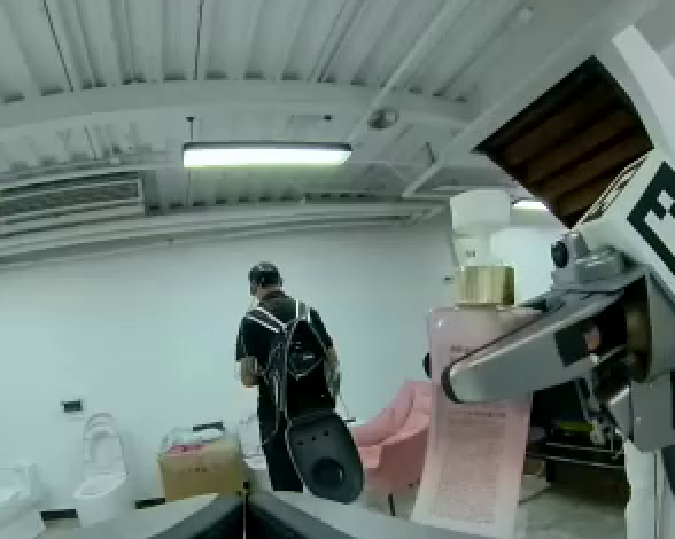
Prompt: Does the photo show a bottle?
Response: yes

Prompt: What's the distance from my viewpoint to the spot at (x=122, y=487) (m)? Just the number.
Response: 1.96

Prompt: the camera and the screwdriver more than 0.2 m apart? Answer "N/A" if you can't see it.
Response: N/A

